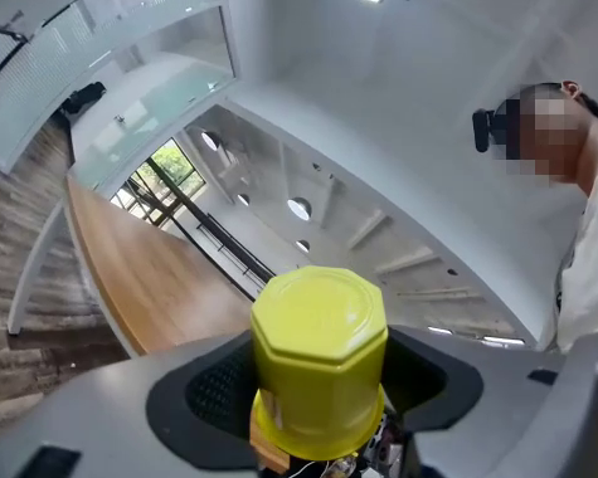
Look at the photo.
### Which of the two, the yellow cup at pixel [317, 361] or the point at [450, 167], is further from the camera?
The point at [450, 167], by depth.

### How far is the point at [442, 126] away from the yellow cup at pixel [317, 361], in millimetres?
It comes to 2964 mm.

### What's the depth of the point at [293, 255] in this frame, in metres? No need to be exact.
It's 7.04 m away.

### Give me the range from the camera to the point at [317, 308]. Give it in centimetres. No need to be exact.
Maybe 7 cm.

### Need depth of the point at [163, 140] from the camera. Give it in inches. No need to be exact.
67 in, roughly.

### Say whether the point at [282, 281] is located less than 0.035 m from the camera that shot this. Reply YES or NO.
NO

